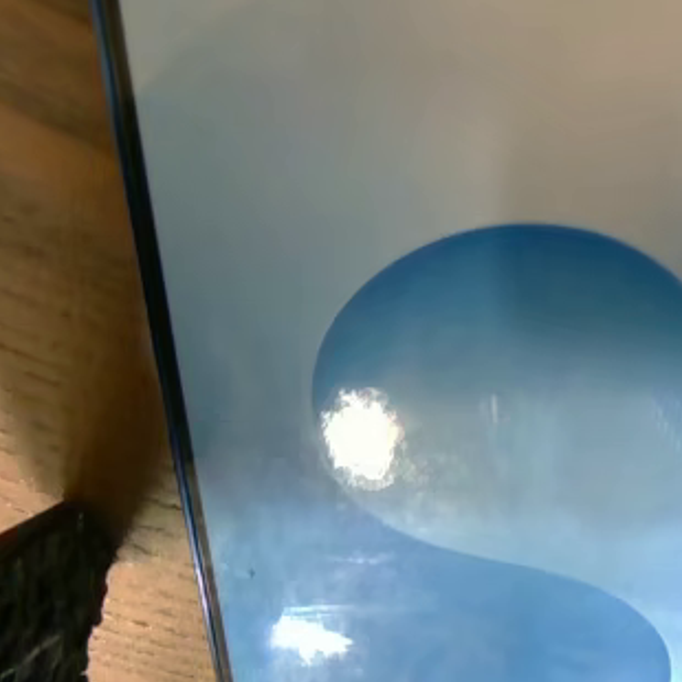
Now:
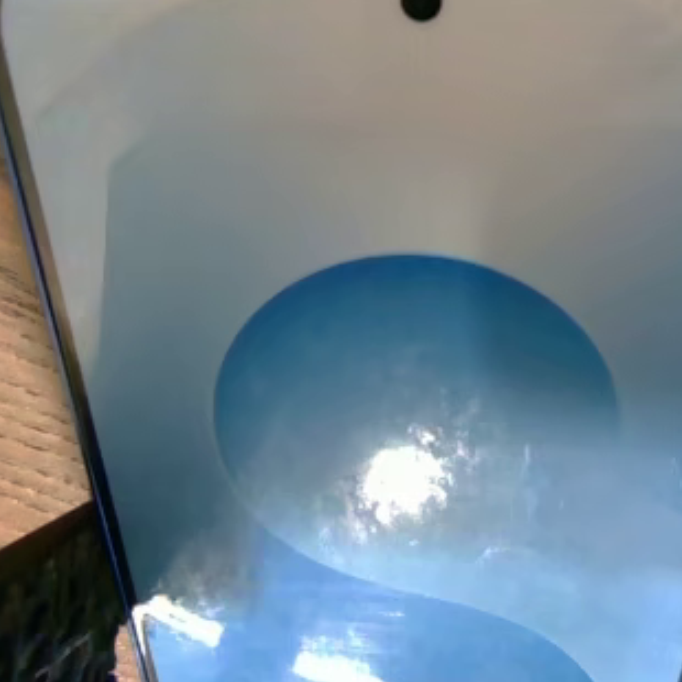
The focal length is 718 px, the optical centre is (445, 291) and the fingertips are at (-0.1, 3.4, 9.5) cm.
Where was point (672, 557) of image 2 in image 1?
out of view
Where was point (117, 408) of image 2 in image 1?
[205, 381]
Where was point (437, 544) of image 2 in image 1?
[522, 512]
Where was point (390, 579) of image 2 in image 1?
[471, 547]
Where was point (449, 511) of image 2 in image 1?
[538, 478]
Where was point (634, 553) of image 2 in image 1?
out of view
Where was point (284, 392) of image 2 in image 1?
[387, 363]
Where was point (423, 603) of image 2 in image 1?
[500, 569]
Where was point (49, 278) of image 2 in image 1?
[142, 249]
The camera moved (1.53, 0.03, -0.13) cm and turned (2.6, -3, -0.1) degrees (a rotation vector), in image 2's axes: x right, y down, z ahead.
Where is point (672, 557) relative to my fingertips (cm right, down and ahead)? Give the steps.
Same point in image 1: out of view, so can't triangulate
Depth by eye ≈ 8.8 cm
Right of the camera = (x − centre x) × depth ÷ focal length = (672 − 445) × 8.8 ÷ 718 = 2.8 cm
Down from the camera = (y − centre y) × depth ÷ focal length = (557 − 291) × 8.8 ÷ 718 = 3.3 cm
From the fingertips = (right, down, depth) − fingertips = (2.8, 3.3, 8.8) − (-0.1, 3.4, 9.5) = (2.9, -0.1, -0.7) cm
Is that point where the fingertips would close? maybe
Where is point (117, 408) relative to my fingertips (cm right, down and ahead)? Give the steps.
Same point in image 1: (205, 381)
Lens distortion: small
Without the rotation = (205, 381) rotated by (-2.6, 3, 0.1) degrees = (244, 412)
Disparity in x = 244 − 117 = 127 px
Pixels from centre = 244 − 445 = -201 px
Depth = (focal length × move right − pixels from centre × move ahead) ÷ disparity = (718 × 1.53 − (-201) × (-0.13)) ÷ 127 = (1098.54 − 26.13) ÷ 127 = 1072.41 ÷ 127 = 8.4 cm
Right of the camera = (x − centre x) × depth ÷ focal length = (117 − 445) × 8.4 ÷ 718 = -3.8 cm
Down from the camera = (y − centre y) × depth ÷ focal length = (408 − 291) × 8.4 ÷ 718 = 1.4 cm
From the fingertips = (right, down, depth) − fingertips = (-3.8, 1.4, 8.4) − (-0.1, 3.4, 9.5) = (-3.7, -2.0, -1.1) cm
Is that point where the fingertips would close? no
